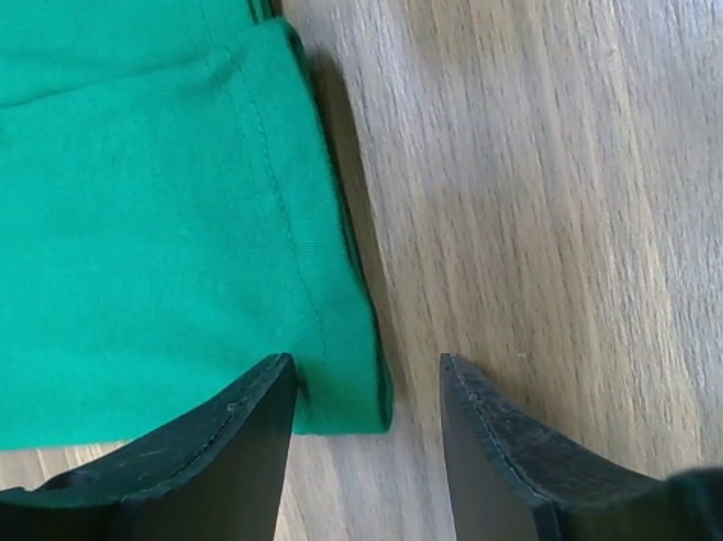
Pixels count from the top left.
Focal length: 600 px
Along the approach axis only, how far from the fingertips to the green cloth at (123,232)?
Roughly 1.6 inches

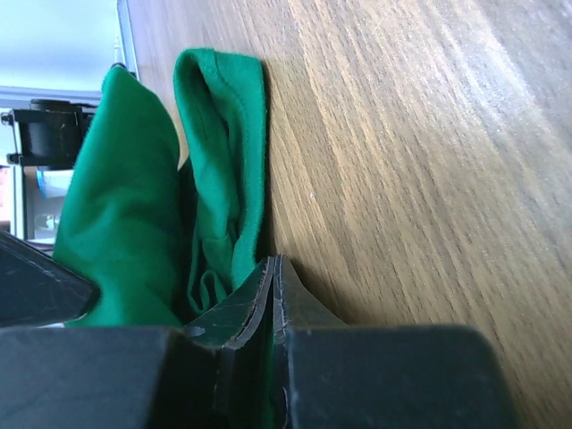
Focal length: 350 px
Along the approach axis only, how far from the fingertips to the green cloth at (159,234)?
Roughly 0.8 inches

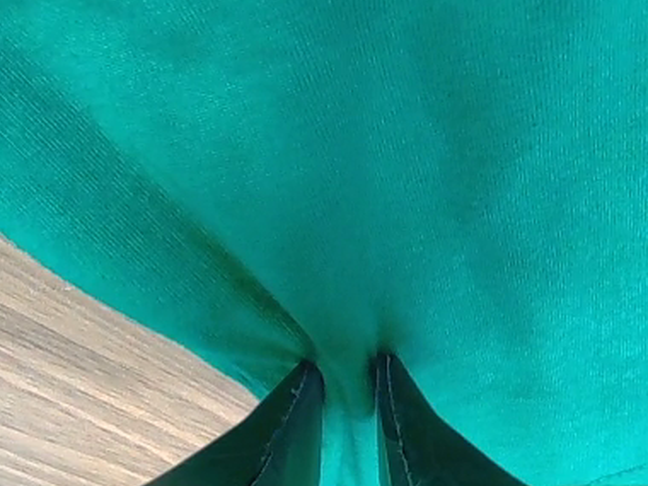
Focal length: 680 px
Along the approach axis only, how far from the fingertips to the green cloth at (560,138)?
Roughly 0.6 inches

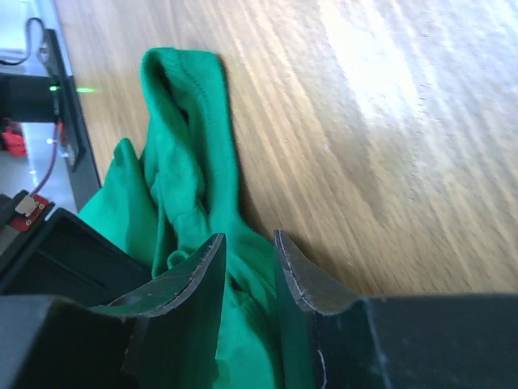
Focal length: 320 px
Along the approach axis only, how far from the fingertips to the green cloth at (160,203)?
Roughly 1.7 inches

